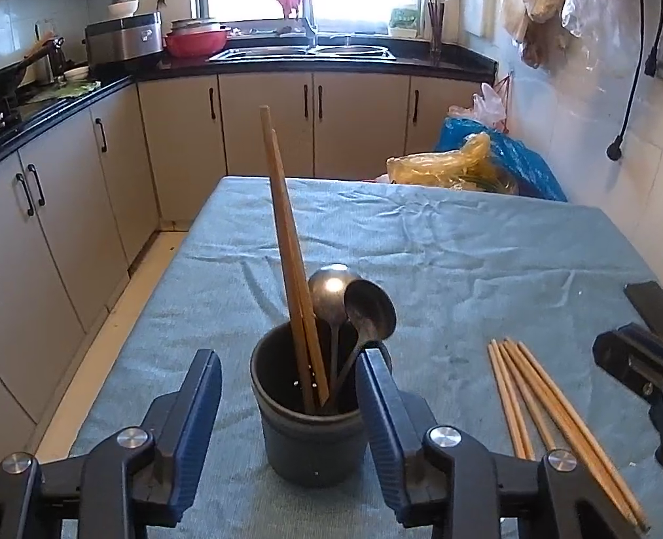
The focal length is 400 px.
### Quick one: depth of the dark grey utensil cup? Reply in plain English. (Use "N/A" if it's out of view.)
Depth: 20.4 cm.

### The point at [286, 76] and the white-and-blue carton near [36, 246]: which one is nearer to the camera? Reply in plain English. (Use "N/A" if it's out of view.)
N/A

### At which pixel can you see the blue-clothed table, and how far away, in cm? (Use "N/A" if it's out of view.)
[457, 249], 51.8 cm

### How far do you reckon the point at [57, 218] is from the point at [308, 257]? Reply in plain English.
Around 96.1 cm, point to point.

